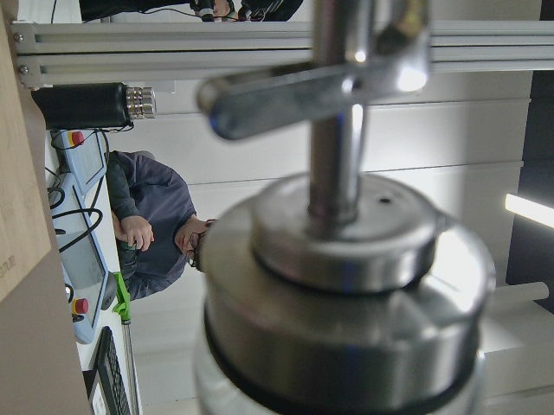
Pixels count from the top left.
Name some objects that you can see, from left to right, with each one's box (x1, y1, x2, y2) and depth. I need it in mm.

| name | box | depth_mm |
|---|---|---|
| black thermos bottle | [31, 83, 156, 130] | 601 |
| black keyboard | [96, 327, 131, 415] | 932 |
| green grabber tool | [113, 271, 139, 415] | 1174 |
| metal and glass dispenser | [196, 0, 494, 415] | 156 |

